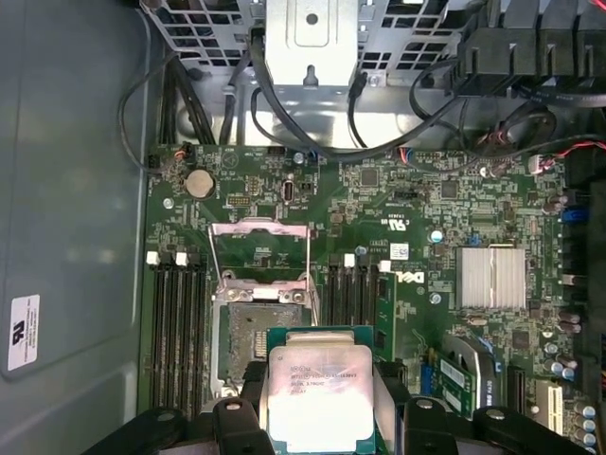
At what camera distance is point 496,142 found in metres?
0.27

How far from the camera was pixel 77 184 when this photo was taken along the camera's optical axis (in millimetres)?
194

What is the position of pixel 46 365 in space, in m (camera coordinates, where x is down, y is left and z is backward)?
(0.063, 0.121, -0.176)

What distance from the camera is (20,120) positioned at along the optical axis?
0.15m

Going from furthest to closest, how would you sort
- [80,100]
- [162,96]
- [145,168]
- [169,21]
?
1. [162,96]
2. [145,168]
3. [169,21]
4. [80,100]

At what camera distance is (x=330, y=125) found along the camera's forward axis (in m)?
0.29

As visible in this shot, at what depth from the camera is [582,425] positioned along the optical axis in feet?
0.85

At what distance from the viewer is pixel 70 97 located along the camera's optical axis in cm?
18.6

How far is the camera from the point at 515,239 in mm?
268

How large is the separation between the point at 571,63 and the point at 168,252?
0.865ft

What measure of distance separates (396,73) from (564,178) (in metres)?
0.14

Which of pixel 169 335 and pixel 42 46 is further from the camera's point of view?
pixel 169 335

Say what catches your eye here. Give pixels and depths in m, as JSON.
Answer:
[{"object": "cpu cover", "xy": [238, 228], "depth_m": 0.222}, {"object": "finned heat sink", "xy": [491, 277], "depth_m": 0.255}]

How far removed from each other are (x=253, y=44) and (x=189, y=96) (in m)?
0.09

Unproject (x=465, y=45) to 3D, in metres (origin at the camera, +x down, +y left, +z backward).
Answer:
(-0.102, -0.091, -0.205)

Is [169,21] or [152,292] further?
[152,292]

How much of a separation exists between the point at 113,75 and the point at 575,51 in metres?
0.27

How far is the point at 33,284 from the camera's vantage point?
6.54 inches
